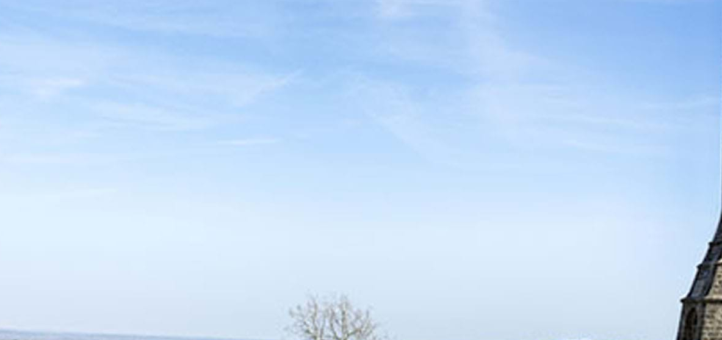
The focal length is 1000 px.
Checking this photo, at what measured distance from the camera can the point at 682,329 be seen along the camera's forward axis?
37.2 metres

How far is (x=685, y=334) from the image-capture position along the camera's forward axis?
36.9m

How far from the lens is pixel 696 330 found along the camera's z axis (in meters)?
35.7

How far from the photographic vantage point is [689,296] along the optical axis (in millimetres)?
37453

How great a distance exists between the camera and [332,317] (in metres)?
43.4
